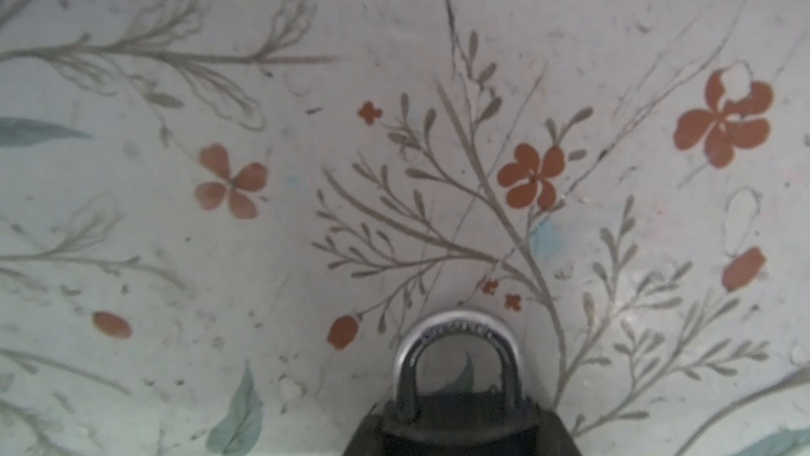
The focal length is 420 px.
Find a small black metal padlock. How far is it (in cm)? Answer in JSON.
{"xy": [459, 439], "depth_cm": 8.1}
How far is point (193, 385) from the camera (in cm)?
9.4
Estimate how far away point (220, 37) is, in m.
0.074
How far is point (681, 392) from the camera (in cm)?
9.3
